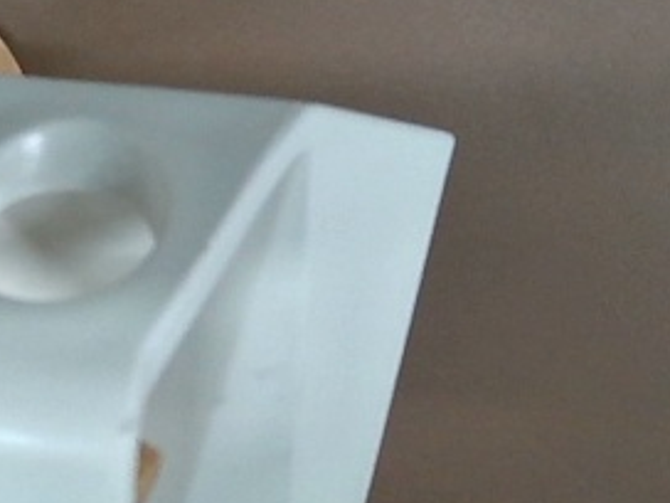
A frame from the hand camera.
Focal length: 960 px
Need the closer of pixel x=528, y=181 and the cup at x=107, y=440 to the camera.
The cup at x=107, y=440

